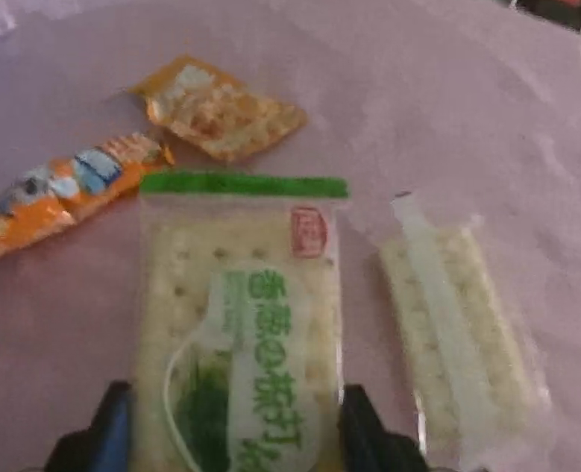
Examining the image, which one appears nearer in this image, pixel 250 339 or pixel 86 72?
pixel 250 339

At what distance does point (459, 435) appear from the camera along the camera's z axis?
14.1cm

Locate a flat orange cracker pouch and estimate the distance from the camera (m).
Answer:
(224, 118), 0.214 m

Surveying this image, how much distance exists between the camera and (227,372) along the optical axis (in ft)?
0.350

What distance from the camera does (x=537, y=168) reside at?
223 millimetres

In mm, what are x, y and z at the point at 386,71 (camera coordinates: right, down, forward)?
(58, -98, 255)

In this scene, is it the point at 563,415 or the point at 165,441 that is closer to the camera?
the point at 165,441

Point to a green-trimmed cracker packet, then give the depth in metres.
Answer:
(240, 382), 0.105 metres

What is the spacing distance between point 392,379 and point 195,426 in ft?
0.267

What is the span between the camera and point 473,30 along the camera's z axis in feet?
0.982

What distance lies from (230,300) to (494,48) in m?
0.283

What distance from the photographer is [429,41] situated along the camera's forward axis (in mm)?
282

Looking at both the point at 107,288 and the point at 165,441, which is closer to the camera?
the point at 165,441

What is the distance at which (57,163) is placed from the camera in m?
0.169

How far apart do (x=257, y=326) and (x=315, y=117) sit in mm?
141

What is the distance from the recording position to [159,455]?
0.094 m

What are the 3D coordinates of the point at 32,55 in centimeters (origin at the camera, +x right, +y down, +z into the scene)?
(-16.7, -12.5, 25.3)

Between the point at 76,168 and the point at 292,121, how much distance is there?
10.4 cm

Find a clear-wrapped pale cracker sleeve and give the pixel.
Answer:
(455, 329)

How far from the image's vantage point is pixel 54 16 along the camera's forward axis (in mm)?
283

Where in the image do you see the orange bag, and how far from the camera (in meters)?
(60,199), 0.165 meters
